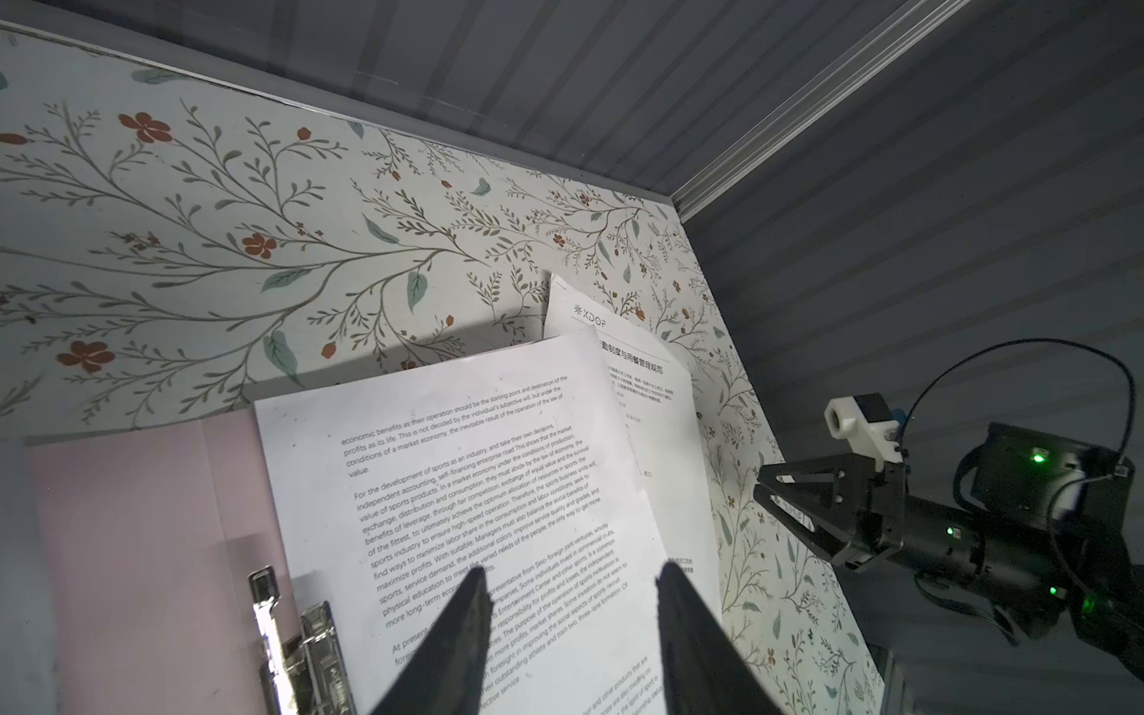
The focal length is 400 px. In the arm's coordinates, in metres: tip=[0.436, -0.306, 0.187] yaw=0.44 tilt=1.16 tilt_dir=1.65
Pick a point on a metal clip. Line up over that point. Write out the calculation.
Metal clip: pixel (304, 668)
Where the gripper would land: (365, 614)
Error right in the image ≈ -0.021 m
Error up in the image ≈ -0.020 m
Image right, in the arm's axes = (cos(yaw), sin(yaw)) = (cos(0.44), sin(0.44)) = (0.905, 0.426)
Image up, in the arm's axes = (-sin(yaw), cos(yaw)) = (-0.426, 0.905)
Move = error right × image right + error up × image up = -0.021 × (0.905, 0.426) + (-0.020) × (-0.426, 0.905) = (-0.010, -0.027) m
New position = tip + move = (0.436, -0.306) + (-0.010, -0.027) = (0.426, -0.333) m
Length of the move = √((-0.010)² + (-0.027)²) = 0.029 m
Lined up to begin with (within 0.02 m)? 0.029 ≥ 0.02, so no
